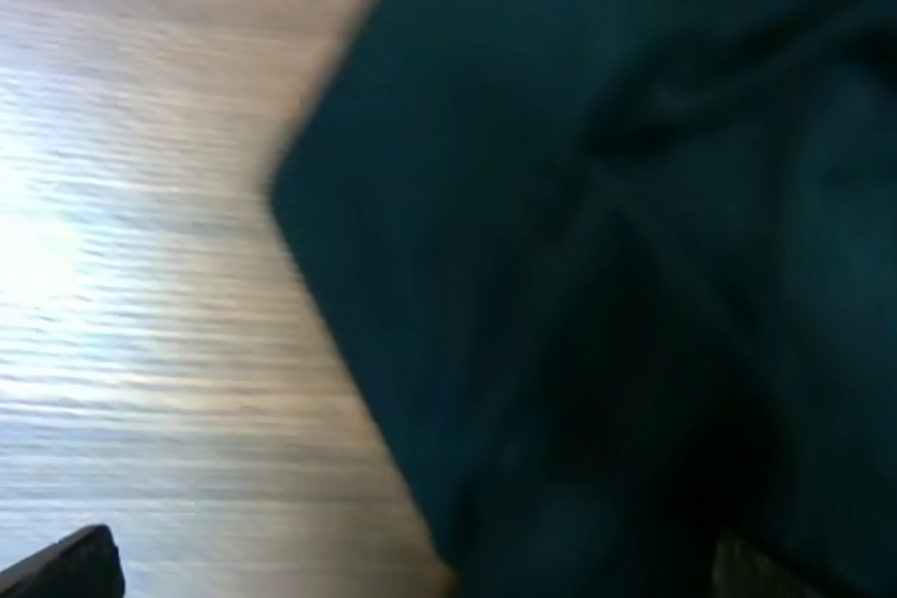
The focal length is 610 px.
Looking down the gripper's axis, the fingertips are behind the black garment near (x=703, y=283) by 9 centimeters.
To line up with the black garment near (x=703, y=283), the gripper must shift right.
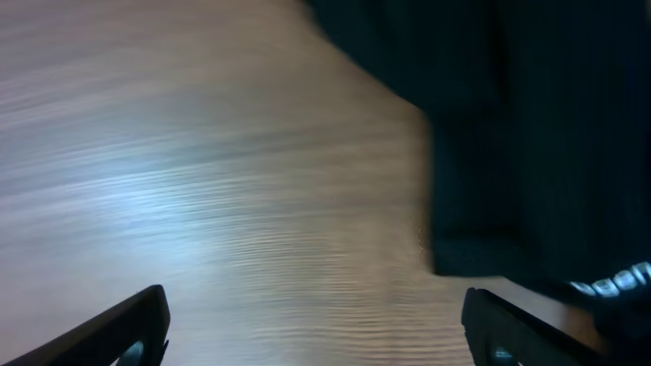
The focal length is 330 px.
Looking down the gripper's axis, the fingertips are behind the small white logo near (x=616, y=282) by 3 centimeters.
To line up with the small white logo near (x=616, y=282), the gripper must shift right.
